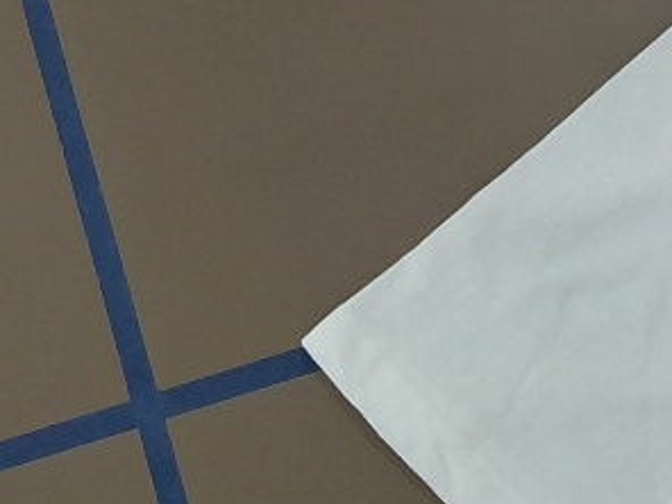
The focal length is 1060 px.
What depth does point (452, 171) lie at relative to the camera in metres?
0.387

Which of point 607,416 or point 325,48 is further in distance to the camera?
point 325,48

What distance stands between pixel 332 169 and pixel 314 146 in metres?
0.011

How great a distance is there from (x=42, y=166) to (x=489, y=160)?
165mm

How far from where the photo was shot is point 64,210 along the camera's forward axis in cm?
38.7

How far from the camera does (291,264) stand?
38.2 centimetres

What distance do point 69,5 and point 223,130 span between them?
0.077 m

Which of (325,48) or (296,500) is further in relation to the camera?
(325,48)

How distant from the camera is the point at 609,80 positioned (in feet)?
1.281

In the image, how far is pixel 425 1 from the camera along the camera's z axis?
39.7 centimetres

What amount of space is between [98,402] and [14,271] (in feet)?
0.187

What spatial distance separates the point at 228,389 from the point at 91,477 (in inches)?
2.20

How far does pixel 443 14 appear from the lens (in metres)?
0.396

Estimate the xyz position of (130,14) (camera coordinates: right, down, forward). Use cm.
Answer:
(-7.8, -9.0, 39.8)

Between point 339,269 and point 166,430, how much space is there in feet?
0.273

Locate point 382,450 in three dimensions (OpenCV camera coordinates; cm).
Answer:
(1.6, 6.9, 37.1)

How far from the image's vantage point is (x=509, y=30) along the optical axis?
0.395 metres

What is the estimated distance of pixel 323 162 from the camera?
388mm

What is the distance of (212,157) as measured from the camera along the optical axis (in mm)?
389

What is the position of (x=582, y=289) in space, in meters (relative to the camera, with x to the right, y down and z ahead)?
(0.088, 0.013, 0.378)
